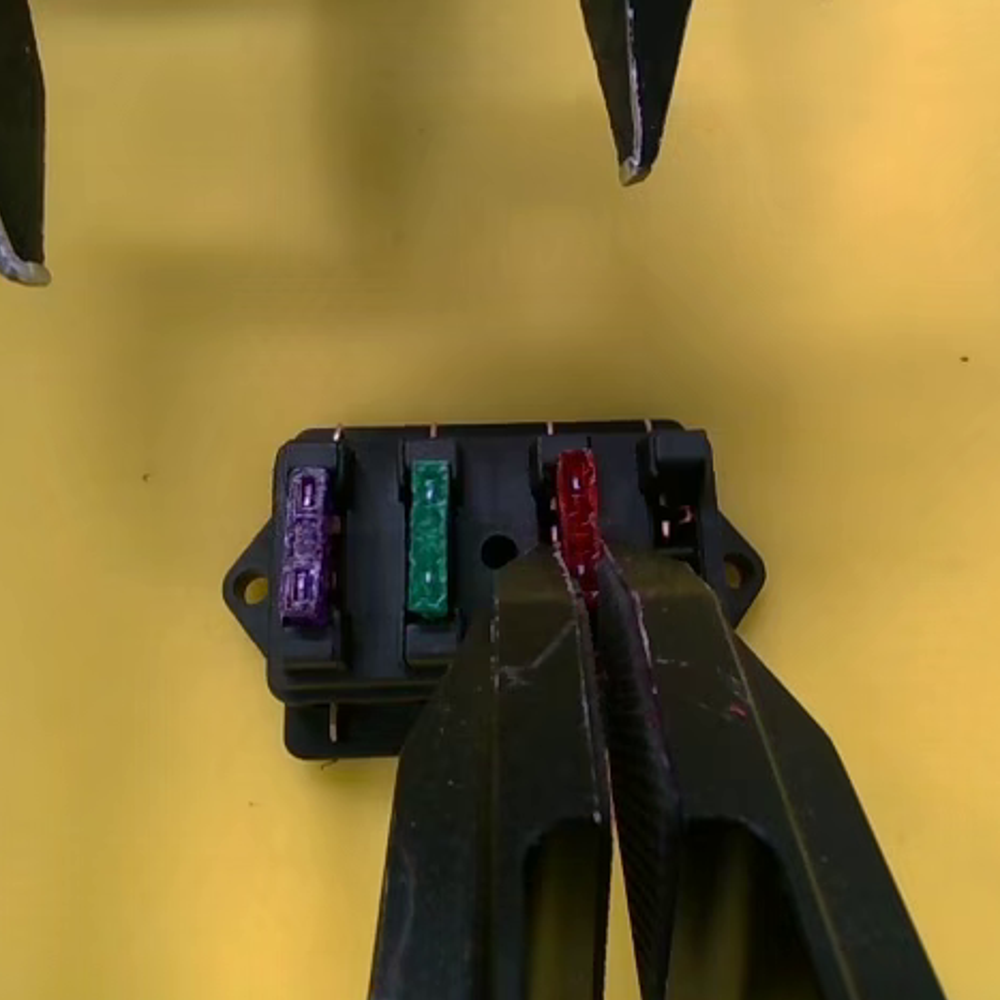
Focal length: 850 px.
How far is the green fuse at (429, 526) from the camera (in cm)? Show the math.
Physical size ≈ 2.4 cm
Edges: (427, 622), (431, 459)
Size in pixels = √((431 − 427)² + (622 − 459)²) = 163 px
Distance from the camera = focal length × physical size / size in pixels = 850 × 2.4 / 163 = 12.5 cm
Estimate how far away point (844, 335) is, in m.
0.147
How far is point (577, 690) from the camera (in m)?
0.068
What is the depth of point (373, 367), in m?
0.144
